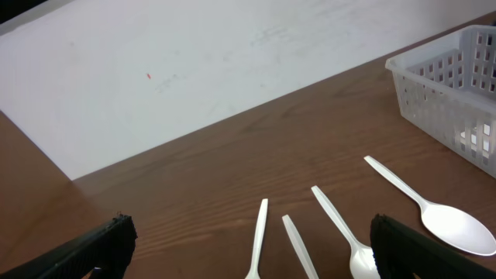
Question: how far should the hand go to the side and up or down to be in front of the white perforated basket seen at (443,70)
Answer in a sentence.
Answer: 274 millimetres to the right and 5 millimetres up should do it.

Question: I'm trying to aim at the white plastic utensil seen at (297,241) — tell me the sideways and up/down shift. Answer in a sentence.
Answer: Go 52 millimetres to the right and 148 millimetres down.

Question: I want to know how far the white plastic utensil seen at (297,241) is from the camera. Tell me briefly.
Answer: 274 millimetres from the camera.

Question: Looking at this frame, should the TCP go left to align with the spoon seen at (452,225)? Reply YES or NO.
Answer: NO

